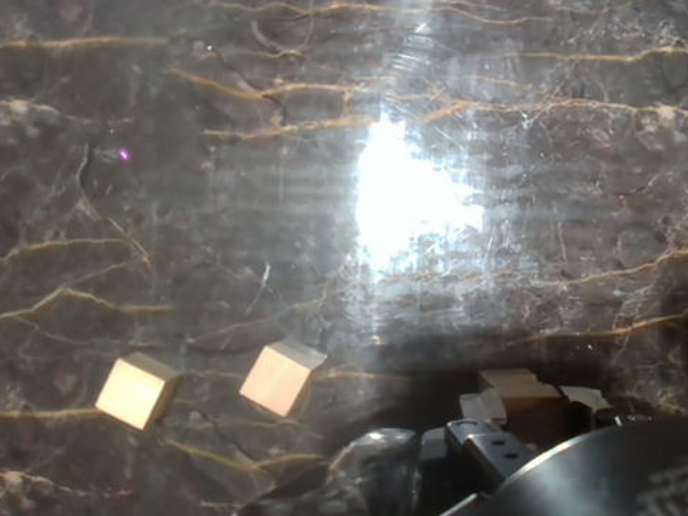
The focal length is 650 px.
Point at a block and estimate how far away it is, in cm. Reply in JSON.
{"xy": [138, 392], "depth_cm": 23.7}
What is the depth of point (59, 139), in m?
0.259
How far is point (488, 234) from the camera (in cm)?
25.9
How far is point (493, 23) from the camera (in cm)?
26.0
